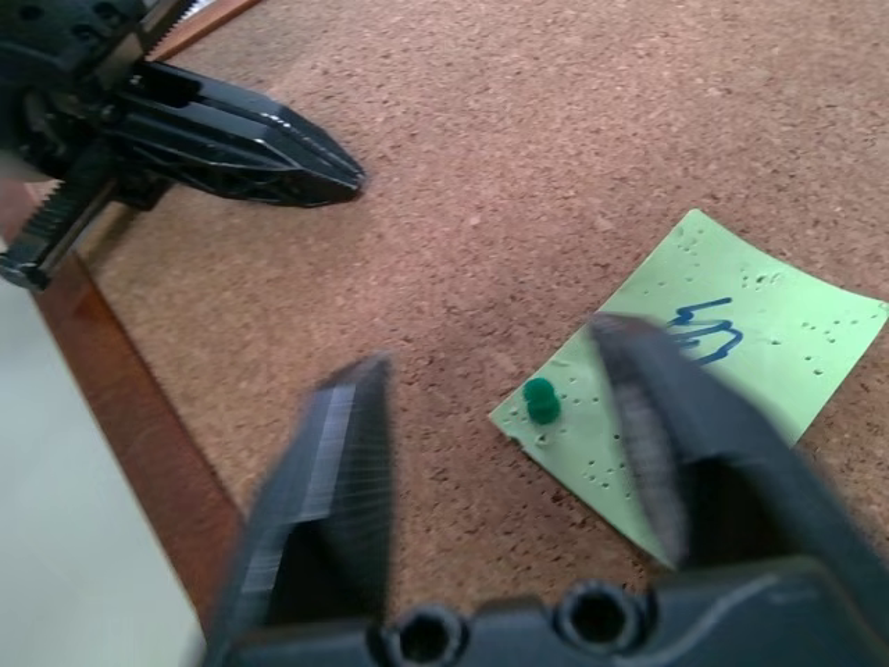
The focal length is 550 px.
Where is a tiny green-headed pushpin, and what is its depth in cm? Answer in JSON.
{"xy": [541, 402], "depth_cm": 12.4}
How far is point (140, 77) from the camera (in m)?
0.17
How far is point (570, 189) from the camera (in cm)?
16.1
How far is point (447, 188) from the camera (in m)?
0.17
